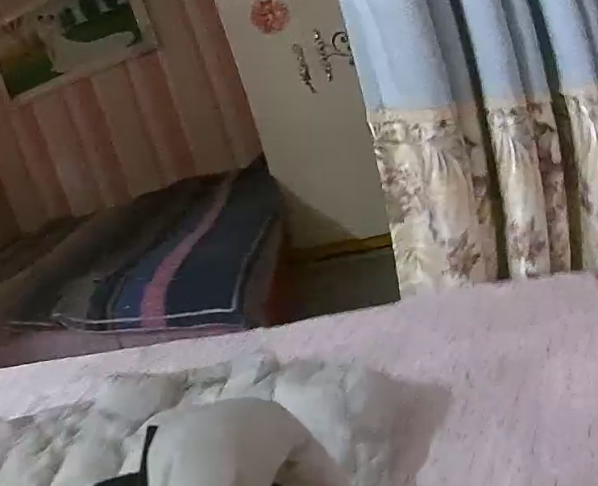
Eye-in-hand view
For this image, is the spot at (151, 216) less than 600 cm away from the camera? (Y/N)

Y.

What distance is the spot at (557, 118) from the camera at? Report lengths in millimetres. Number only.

590

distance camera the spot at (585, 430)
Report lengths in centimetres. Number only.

34.8

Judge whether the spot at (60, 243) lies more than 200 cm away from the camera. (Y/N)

Y.

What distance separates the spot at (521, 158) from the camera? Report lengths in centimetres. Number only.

58.1

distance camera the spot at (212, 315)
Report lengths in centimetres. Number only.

143.8

